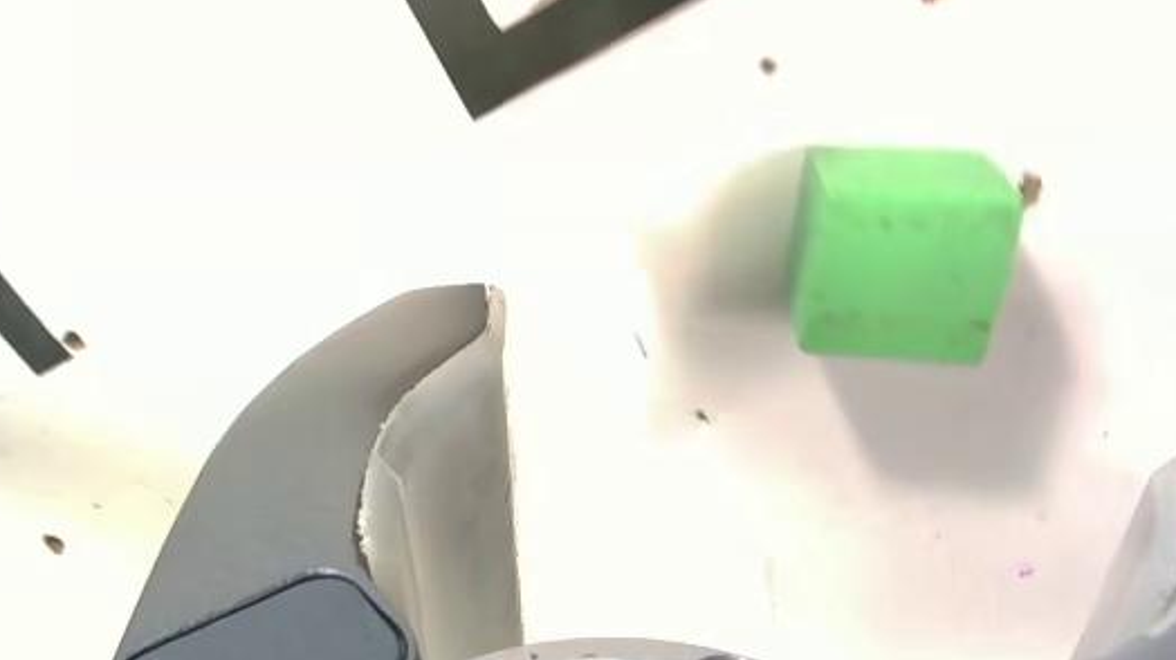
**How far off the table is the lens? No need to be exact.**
0.23 m

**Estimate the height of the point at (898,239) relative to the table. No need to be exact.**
0.04 m

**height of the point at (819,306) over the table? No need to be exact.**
0.04 m

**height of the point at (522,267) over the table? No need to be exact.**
0.00 m

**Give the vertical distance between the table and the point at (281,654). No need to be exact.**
0.19 m

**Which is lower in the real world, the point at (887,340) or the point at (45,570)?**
The point at (45,570)

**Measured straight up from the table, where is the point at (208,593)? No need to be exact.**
0.18 m

